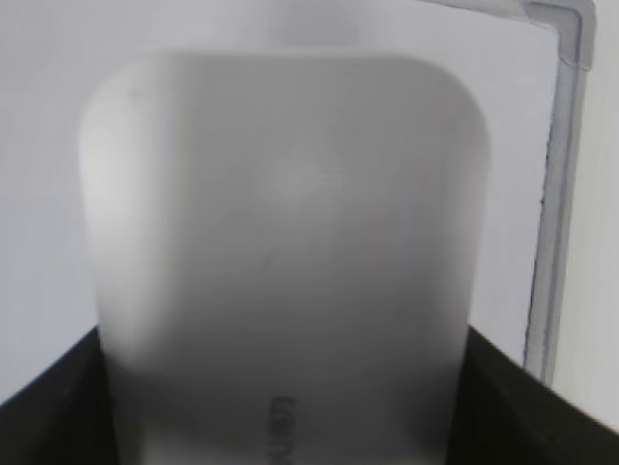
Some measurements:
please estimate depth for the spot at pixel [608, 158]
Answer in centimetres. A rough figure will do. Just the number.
37
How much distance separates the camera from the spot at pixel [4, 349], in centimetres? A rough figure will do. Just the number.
32
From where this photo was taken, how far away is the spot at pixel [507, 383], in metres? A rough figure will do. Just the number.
0.09
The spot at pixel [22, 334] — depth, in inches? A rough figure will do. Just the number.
13
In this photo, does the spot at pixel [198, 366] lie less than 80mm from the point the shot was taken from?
No
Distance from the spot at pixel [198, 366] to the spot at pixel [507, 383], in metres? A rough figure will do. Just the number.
0.05
